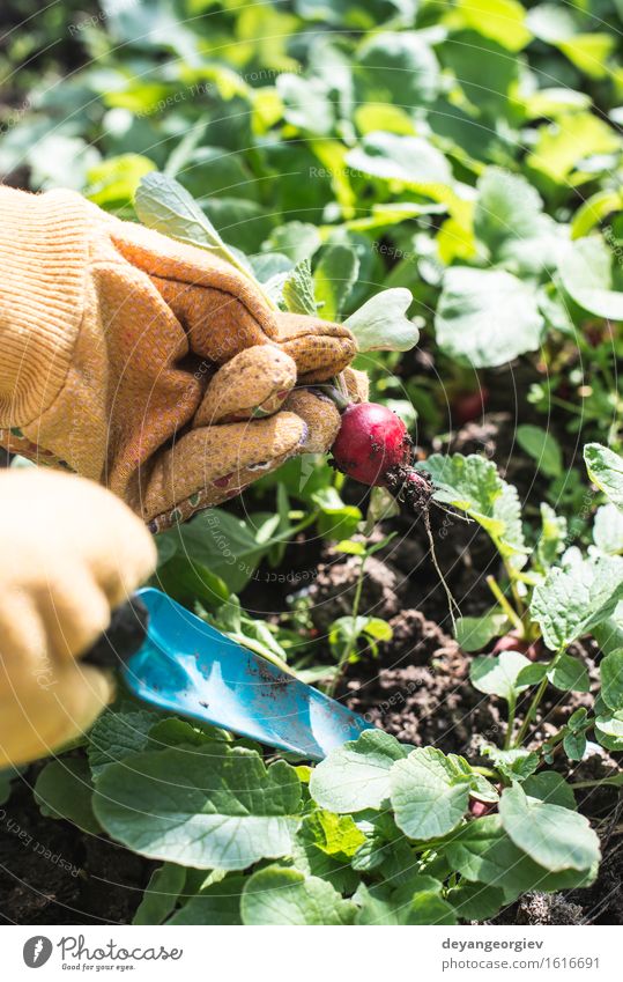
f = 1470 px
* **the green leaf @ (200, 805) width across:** 51 millimeters
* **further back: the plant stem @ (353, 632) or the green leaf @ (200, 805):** The plant stem
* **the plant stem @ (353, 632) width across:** 3 millimeters
